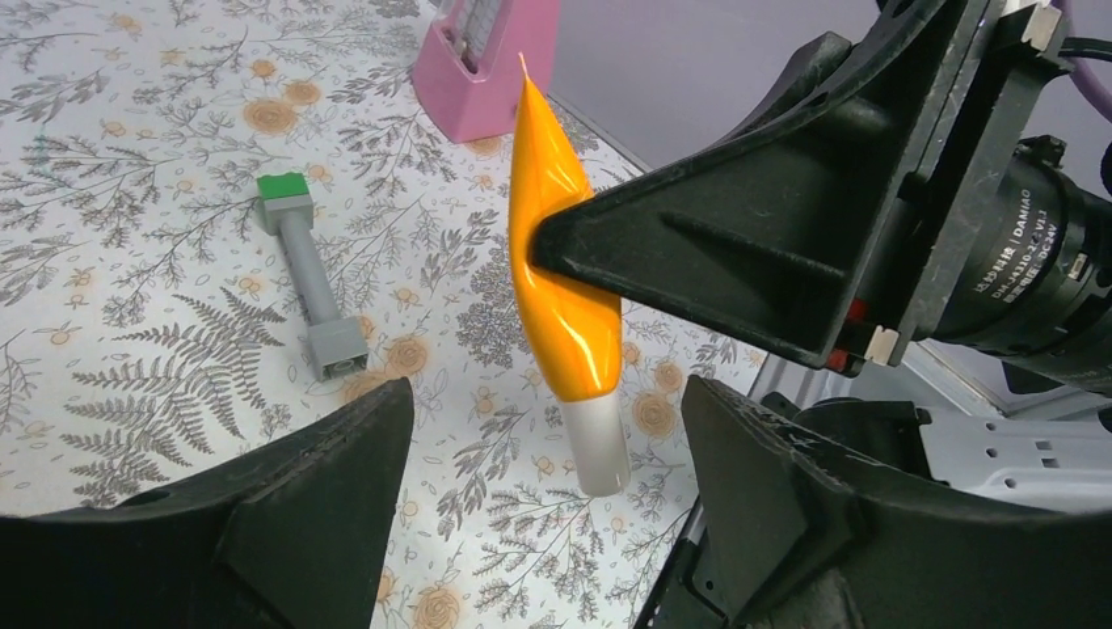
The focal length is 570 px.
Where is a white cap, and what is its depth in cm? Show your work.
Location: (592, 416)
Endpoints: (571, 452), (625, 440)
Span in pixels = sqrt((625 - 571)^2 + (452 - 440)^2) = 55 px
Real span: about 1.5 cm
Distance from the camera = focal length * real span / span in pixels = 570 * 1.5 / 55 = 15.5 cm
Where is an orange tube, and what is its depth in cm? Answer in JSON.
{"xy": [569, 311], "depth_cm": 14.8}
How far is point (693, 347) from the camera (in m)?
0.515
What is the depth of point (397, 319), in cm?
42.5
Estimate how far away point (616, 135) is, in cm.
68.2
